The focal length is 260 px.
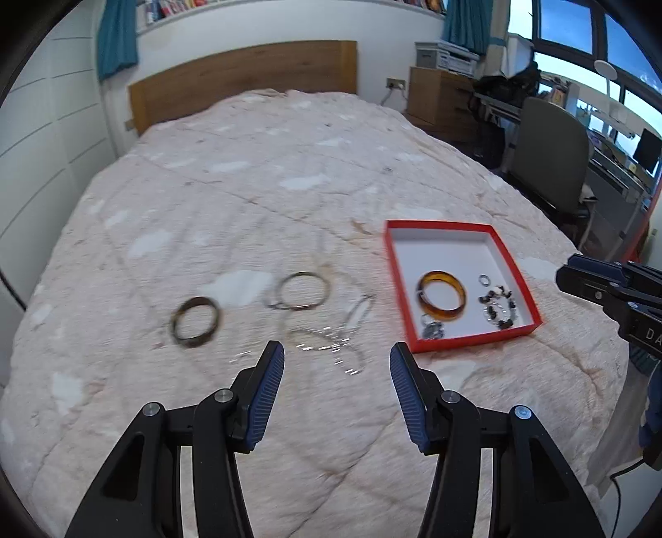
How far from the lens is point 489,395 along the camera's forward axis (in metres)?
0.234

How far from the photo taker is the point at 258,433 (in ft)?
0.229

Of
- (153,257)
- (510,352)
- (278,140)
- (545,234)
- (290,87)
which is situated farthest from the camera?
(290,87)

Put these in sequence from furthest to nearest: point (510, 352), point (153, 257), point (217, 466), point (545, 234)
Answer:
point (545, 234), point (153, 257), point (510, 352), point (217, 466)

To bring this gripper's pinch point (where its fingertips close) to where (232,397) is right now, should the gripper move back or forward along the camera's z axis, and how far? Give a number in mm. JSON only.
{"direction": "back", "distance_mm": 60}

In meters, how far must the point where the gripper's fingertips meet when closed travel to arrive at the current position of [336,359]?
0.152

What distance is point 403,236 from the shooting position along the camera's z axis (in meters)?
0.403

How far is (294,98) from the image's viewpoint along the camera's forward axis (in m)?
1.106

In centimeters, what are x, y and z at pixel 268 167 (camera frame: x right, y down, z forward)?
(-18.4, -31.0, 62.4)

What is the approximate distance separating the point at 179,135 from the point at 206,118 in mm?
190

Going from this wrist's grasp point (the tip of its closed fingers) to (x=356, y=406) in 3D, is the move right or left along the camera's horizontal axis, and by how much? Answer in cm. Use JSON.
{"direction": "right", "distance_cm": 2.1}

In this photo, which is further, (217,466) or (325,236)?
(325,236)

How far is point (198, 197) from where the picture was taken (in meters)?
0.518

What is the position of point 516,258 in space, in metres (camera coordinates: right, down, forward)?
(0.333, -0.044, 0.384)

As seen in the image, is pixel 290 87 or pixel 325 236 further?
pixel 290 87

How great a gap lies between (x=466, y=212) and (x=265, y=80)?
155.5 centimetres

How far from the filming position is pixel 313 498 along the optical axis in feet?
0.588

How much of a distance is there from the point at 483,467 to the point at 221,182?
0.744 m

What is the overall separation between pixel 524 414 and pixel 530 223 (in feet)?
1.957

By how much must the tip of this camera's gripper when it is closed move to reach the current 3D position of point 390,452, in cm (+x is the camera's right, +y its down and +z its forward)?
(5.4, 13.3, 7.5)

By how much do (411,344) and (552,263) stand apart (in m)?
0.380

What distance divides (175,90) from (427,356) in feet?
6.292

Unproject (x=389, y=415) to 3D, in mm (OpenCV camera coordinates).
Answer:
(54, 137, 231)

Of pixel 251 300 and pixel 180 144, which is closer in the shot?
pixel 251 300

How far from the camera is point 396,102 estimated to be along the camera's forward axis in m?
1.610

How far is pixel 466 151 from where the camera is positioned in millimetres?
1579

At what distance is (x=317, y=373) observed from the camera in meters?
0.263
